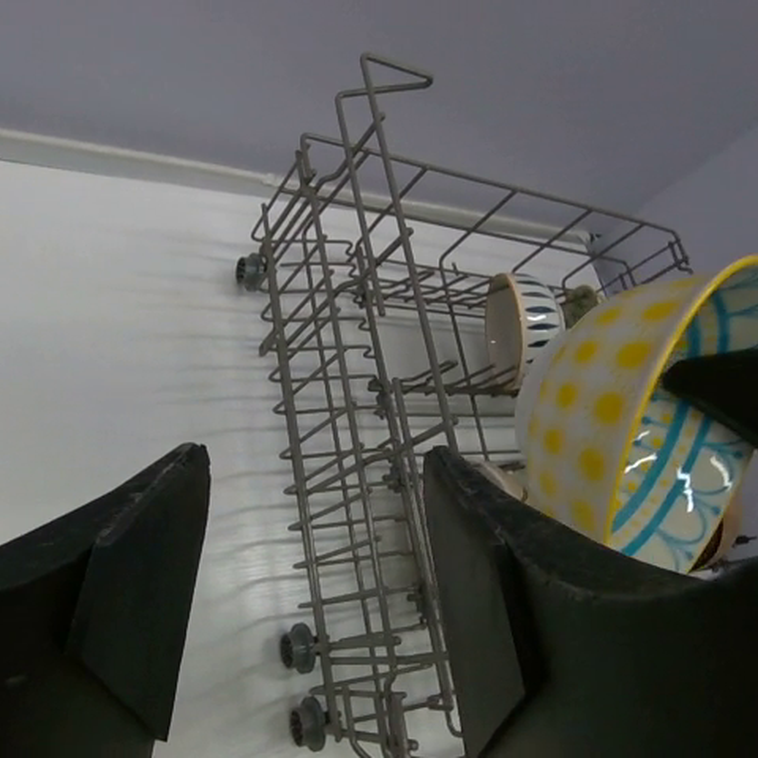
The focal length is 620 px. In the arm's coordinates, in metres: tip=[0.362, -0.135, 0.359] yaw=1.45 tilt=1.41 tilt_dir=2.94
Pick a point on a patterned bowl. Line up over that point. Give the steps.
Patterned bowl: pixel (662, 488)
Spot straight below the gripper: (100, 630)
Error right in the image ≈ 0.160 m
Error up in the image ≈ 0.022 m
Image right, in the arm's axes = (cos(yaw), sin(yaw)) = (cos(1.45), sin(1.45)) = (0.121, 0.993)
Image up, in the arm's axes = (-sin(yaw), cos(yaw)) = (-0.993, 0.121)
Move = error right · image right + error up · image up = 0.160 · (0.121, 0.993) + 0.022 · (-0.993, 0.121) = (-0.002, 0.162) m
Target = tip + move = (0.362, -0.135) + (-0.002, 0.162) = (0.360, 0.027) m
Distance to move = √((-0.002)² + 0.162²) = 0.162 m
Already lined up (within 0.02 m)? 0.162 ≥ 0.02, so no
